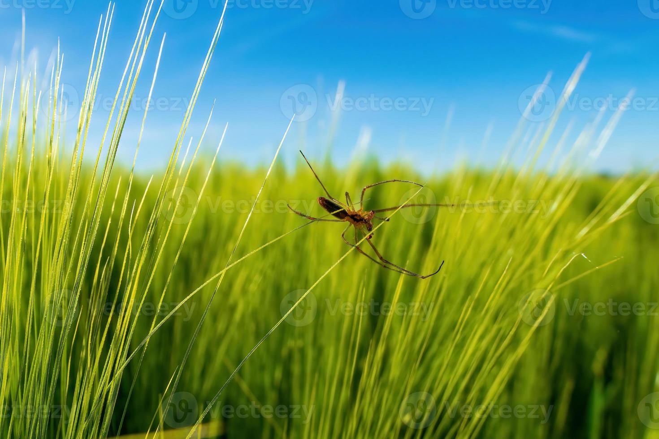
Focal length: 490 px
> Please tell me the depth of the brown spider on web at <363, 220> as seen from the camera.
8.5 centimetres.
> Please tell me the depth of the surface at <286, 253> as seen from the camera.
11.9 centimetres.
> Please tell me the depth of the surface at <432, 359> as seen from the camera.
9.4 centimetres.
